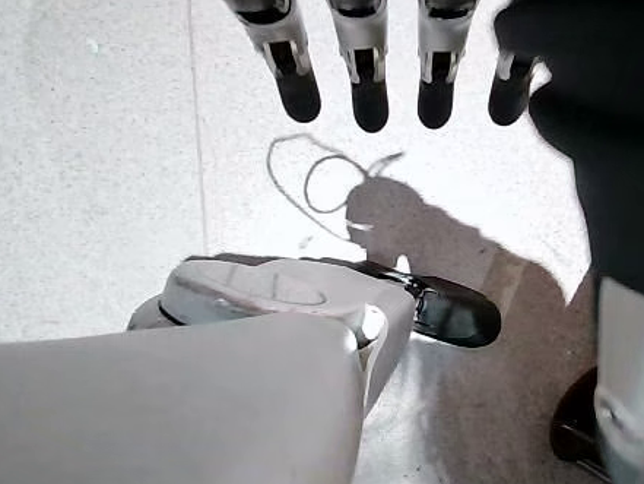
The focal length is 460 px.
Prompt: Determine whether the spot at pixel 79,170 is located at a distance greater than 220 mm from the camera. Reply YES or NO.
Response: YES

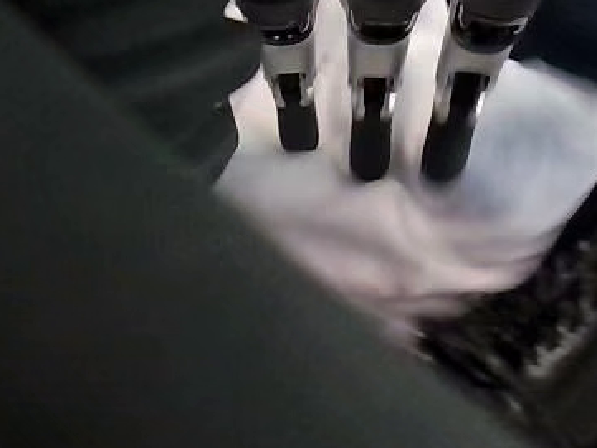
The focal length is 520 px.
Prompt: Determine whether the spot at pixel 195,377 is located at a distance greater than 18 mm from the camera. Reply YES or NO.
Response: YES

